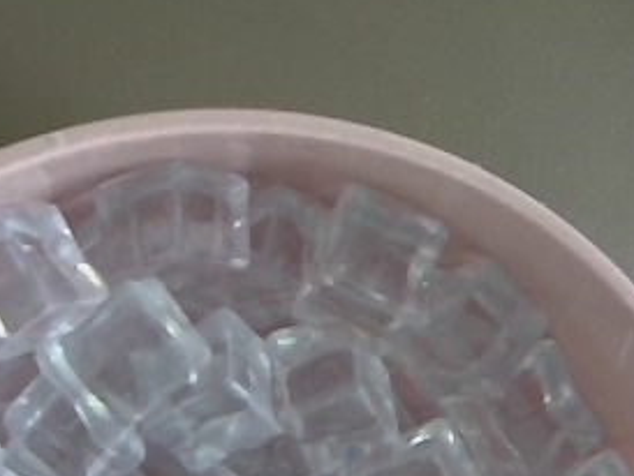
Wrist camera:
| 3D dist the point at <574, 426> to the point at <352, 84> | 4 inches |
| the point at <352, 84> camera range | 11 inches |
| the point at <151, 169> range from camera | 8 inches |
